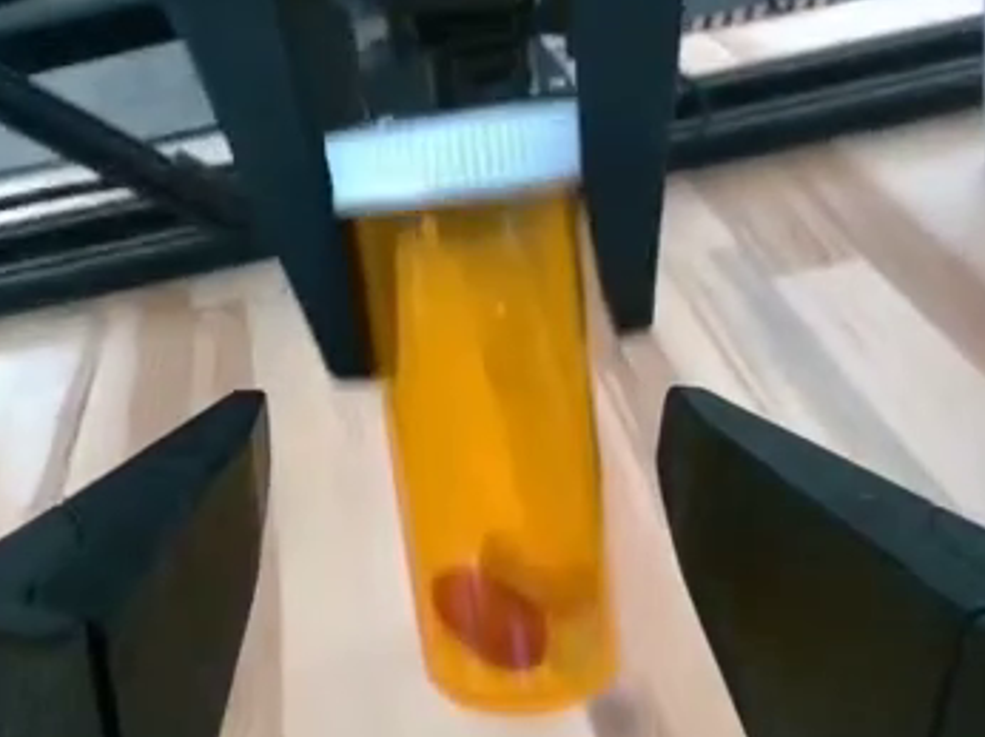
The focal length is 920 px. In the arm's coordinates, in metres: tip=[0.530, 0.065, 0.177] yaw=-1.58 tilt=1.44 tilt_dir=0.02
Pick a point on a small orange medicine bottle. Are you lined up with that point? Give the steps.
Small orange medicine bottle: pixel (456, 183)
Going straight down, the gripper lands at: (468, 428)
Error right in the picture: about 0.004 m
Error up in the picture: about 0.000 m
Picture right, in the arm's axes = (cos(yaw), sin(yaw)) = (cos(-1.58), sin(-1.58)) = (-0.009, -1.000)
Picture up, in the arm's axes = (-sin(yaw), cos(yaw)) = (1.000, -0.009)
Move = error right * picture right + error up * picture up = 0.004 * (-0.009, -1.000) + 0.000 * (1.000, -0.009) = (0.000, -0.004) m
Goal = tip + move = (0.530, 0.065) + (0.000, -0.004) = (0.530, 0.061) m
Distance to move = sqrt(0.000^2 + (-0.004)^2) = 0.004 m
Lined up (within 0.02 m)? 0.004 < 0.02, so yes
